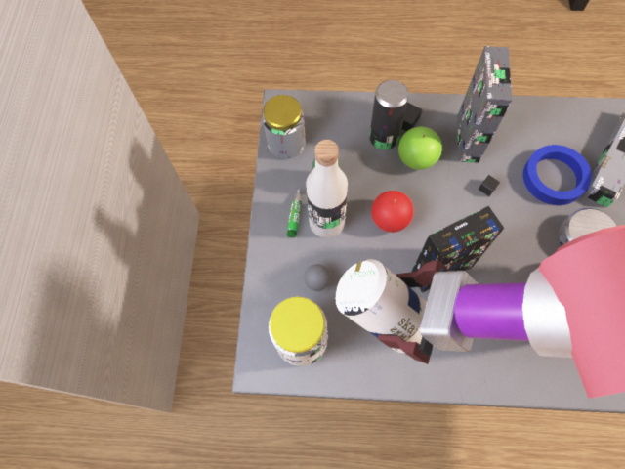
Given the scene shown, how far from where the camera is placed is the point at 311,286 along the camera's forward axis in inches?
31.89

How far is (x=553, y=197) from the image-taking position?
2.827 feet

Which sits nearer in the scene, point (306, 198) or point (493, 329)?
point (493, 329)

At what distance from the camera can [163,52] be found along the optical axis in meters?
1.82

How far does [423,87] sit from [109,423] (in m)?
1.39

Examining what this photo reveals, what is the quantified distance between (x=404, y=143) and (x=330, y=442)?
0.83m

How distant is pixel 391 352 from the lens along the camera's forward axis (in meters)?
0.80

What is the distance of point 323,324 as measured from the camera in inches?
27.36

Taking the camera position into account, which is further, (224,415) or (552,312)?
(224,415)

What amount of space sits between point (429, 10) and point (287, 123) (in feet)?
4.22

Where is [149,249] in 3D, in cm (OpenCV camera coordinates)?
(-36.5, 3.4, 117.0)

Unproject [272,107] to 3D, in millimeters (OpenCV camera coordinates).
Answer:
(-64, -206, 847)

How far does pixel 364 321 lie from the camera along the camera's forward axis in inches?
22.15

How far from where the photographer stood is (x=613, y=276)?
15.40 inches

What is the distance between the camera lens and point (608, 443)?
1.32 metres

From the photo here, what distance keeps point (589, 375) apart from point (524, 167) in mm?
568

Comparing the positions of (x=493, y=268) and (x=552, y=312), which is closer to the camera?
(x=552, y=312)
